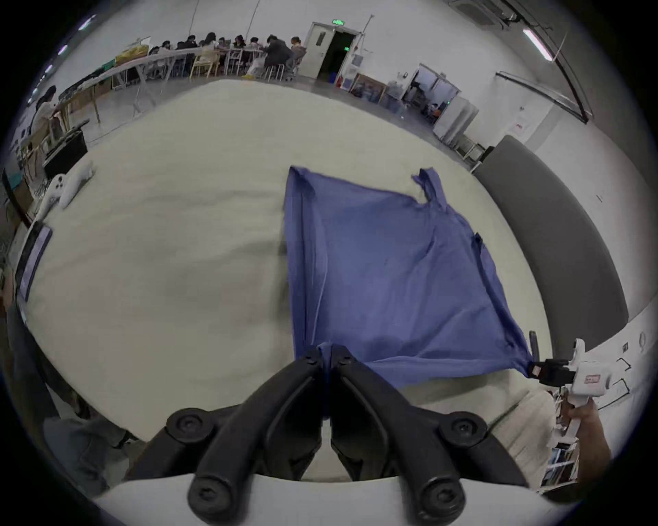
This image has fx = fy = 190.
Looking through the camera, the spot at pixel (175, 362) is about 0.14 metres away.
The spot at pixel (213, 347) has a depth from the camera of 0.17 metres.
Judging by eye, the spot at pixel (409, 386) is 0.22 metres from the camera.
Of the spot at pixel (273, 157) and the spot at pixel (392, 107), the one in front from the camera's view is the spot at pixel (273, 157).
In camera coordinates, the spot at pixel (460, 142) has a depth of 4.81 metres.
distance from the spot at pixel (175, 362) to the spot at pixel (497, 302) is roughly 0.63 metres
The estimated distance from the spot at pixel (460, 142) to the spot at pixel (273, 157) is 7.52 metres.
Along the camera's viewing axis, the spot at pixel (497, 302) is 0.37 metres out.
